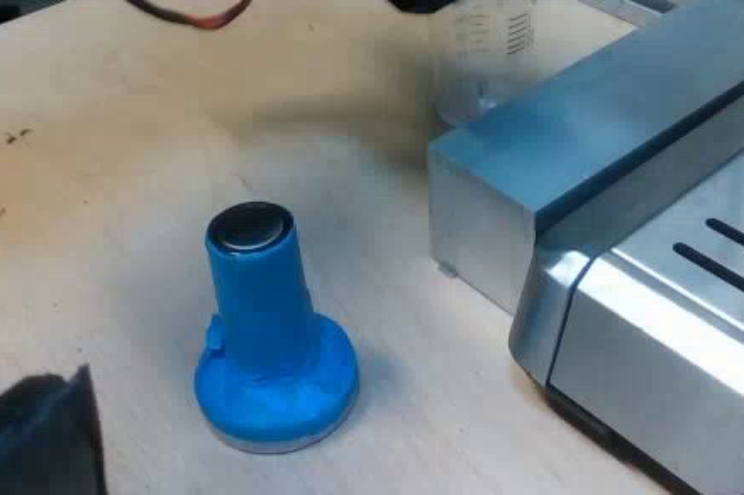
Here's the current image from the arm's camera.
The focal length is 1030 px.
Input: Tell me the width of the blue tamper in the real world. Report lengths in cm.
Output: Something like 4.2 cm.
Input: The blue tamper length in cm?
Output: Estimated 7.5 cm.
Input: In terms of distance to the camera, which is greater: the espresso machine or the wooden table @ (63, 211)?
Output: The wooden table is more distant.
